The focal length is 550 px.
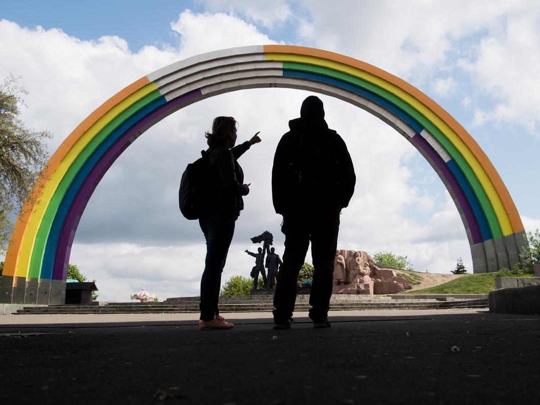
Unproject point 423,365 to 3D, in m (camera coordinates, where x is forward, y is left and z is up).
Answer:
(2.25, -0.63, -0.67)

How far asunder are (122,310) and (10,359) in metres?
14.4

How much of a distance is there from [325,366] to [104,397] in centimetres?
95

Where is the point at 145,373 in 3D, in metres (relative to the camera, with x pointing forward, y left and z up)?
(2.13, 0.48, -0.67)

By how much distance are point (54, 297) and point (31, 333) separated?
68.4ft

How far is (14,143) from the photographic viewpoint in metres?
19.4

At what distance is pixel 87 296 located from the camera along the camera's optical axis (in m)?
26.3

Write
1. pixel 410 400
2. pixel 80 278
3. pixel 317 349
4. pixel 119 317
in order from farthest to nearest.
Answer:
pixel 80 278 → pixel 119 317 → pixel 317 349 → pixel 410 400

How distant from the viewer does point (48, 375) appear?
2.13 meters

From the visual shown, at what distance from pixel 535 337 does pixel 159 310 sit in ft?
45.7

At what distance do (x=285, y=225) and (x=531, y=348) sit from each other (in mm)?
2205

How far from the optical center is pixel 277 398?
1.60 m

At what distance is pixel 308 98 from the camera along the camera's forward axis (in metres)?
4.82

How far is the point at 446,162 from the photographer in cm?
2611

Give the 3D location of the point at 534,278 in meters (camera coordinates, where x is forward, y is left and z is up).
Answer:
(17.55, -8.51, -2.43)

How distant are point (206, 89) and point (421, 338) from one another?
24.3 metres

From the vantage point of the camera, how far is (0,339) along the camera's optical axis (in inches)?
165

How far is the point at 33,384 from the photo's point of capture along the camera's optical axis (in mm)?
1915

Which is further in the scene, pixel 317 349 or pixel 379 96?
pixel 379 96

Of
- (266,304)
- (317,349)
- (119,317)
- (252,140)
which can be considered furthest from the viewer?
(266,304)

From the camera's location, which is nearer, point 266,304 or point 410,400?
point 410,400

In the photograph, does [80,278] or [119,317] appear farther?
[80,278]

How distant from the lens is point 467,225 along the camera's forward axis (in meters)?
26.6
